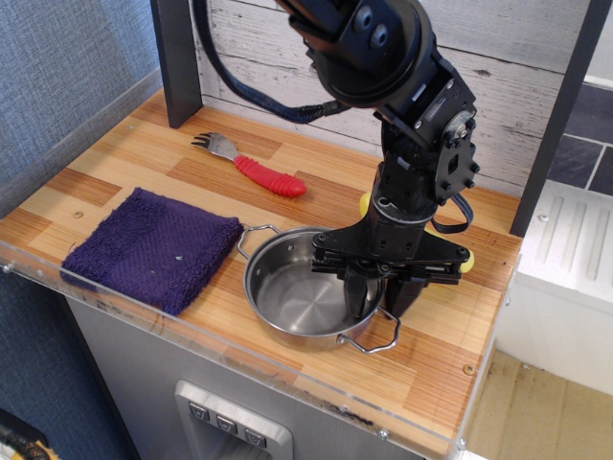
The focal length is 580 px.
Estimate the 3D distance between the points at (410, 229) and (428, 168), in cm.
4.9
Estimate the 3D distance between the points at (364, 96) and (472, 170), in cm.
12.5
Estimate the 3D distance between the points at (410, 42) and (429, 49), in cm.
0.8
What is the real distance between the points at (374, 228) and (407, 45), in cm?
15.9
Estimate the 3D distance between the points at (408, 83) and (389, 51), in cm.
1.5
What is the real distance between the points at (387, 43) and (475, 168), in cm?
14.0
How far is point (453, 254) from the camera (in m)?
0.383
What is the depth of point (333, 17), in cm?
19.4
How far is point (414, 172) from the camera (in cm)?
31.8
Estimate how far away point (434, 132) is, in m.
0.280
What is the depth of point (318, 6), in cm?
18.6
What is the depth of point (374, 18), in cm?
20.4
